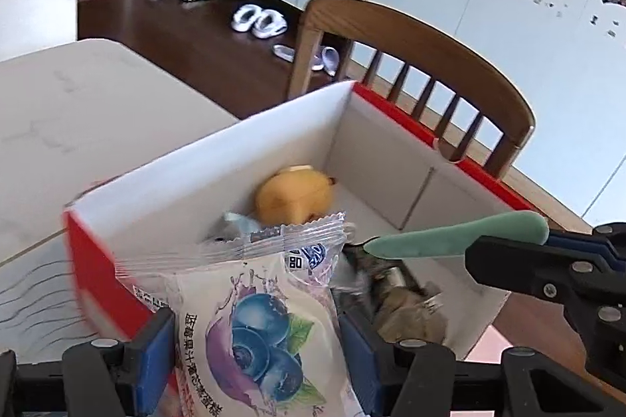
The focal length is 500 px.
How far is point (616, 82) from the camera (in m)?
1.356
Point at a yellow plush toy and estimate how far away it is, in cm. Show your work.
Location: (298, 193)
Endpoints: (255, 197), (332, 193)
Span in the image = sqrt((332 - 255)**2 + (197 - 193)**2) = 77 px
Physical span ~ 6.6 cm
Depth = focal length * physical span / span in the image = 500 * 6.6 / 77 = 42.9 cm
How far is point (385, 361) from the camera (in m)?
0.106
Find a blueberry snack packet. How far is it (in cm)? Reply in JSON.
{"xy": [261, 373], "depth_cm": 12.6}
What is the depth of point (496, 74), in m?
0.717
